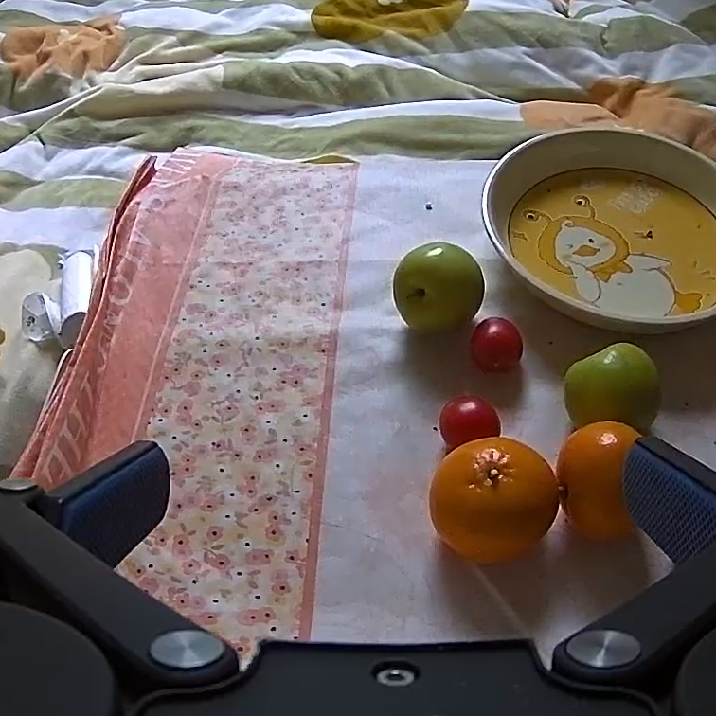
farthest of the large orange at 492,498 and the cream plate: The cream plate.
width of the large orange at 492,498 in scene: 6.0 centimeters.
range the cream bowl at 545,156 to the cream plate at 630,233: 8.8 centimeters.
